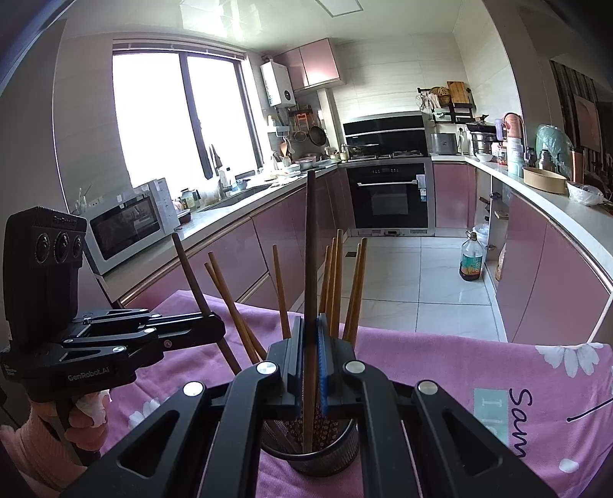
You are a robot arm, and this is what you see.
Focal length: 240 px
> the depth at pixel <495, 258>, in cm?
Roughly 124.1 centimetres from the viewpoint.
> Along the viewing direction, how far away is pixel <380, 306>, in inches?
That's 56.7 inches.
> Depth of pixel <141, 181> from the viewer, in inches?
It's roughly 43.9 inches from the lens.
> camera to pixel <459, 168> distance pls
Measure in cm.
That's 162.1 centimetres.
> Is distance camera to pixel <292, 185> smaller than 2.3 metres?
yes
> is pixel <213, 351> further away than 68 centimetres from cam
no
